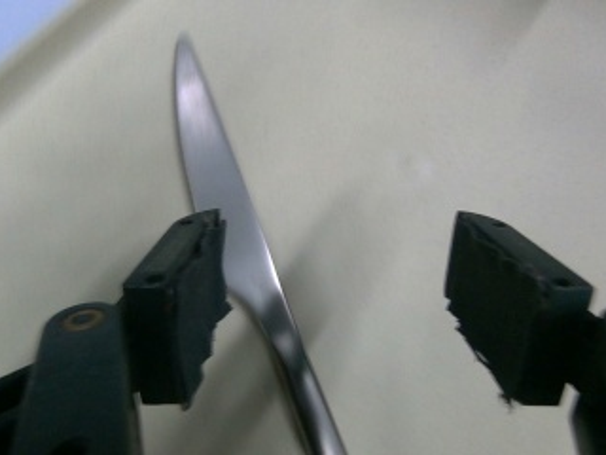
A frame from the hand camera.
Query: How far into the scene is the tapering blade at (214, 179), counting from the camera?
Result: 15.4 cm
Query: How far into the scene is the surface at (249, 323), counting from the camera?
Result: 14.5 cm
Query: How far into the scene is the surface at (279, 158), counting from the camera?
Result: 16.2 cm
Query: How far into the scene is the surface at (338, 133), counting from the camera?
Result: 17.1 cm
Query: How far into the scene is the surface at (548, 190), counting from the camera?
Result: 19.1 cm
